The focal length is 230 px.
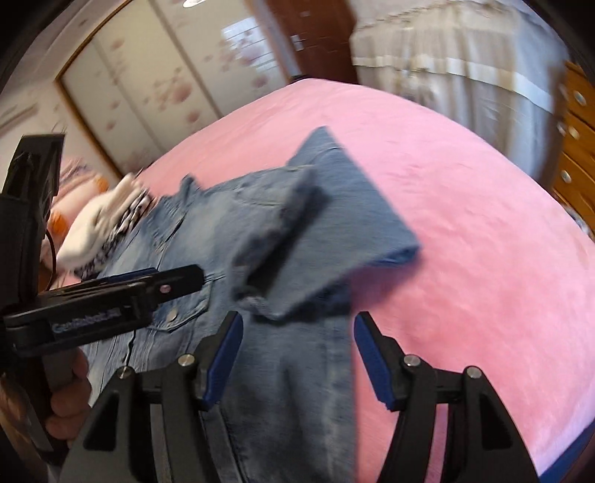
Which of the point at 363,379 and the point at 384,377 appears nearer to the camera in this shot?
the point at 384,377

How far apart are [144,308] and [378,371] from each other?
9.6cm

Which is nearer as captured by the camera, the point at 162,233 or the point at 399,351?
the point at 399,351

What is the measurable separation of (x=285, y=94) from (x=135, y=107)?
1.725 metres

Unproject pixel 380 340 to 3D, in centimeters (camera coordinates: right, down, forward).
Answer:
(3.4, 3.5, 8.7)

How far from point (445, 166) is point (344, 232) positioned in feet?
0.554

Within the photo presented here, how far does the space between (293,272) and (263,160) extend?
29.5 centimetres

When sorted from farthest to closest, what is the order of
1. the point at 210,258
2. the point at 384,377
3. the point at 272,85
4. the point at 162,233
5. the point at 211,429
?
the point at 272,85 > the point at 162,233 > the point at 210,258 > the point at 211,429 > the point at 384,377

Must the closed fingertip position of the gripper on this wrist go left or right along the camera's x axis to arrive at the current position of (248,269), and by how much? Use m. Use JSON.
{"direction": "left", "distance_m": 0.037}

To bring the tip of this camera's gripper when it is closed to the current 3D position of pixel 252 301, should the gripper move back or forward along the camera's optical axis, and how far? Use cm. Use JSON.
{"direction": "forward", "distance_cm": 3.2}

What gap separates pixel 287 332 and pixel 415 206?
0.160 m

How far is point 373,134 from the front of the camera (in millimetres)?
303

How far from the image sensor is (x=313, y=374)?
0.446ft

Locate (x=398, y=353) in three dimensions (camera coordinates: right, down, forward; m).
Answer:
(0.039, 0.038, 0.078)

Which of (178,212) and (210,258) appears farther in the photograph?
(178,212)

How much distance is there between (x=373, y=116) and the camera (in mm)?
345

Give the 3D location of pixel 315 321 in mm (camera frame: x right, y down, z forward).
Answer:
(12, 48, 161)

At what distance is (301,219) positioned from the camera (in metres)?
0.176

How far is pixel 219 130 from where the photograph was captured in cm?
88.9

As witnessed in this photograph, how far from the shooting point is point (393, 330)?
0.137 meters

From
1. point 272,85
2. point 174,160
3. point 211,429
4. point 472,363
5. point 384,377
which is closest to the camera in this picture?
point 384,377

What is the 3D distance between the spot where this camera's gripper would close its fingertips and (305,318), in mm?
37

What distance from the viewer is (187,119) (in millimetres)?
1668

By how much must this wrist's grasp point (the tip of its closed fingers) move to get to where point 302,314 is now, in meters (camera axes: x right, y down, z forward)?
(0.002, 0.007, 0.039)

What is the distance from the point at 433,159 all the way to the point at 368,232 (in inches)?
6.62

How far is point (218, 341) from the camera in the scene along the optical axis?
3.41 inches

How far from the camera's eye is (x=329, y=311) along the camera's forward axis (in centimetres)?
16.2
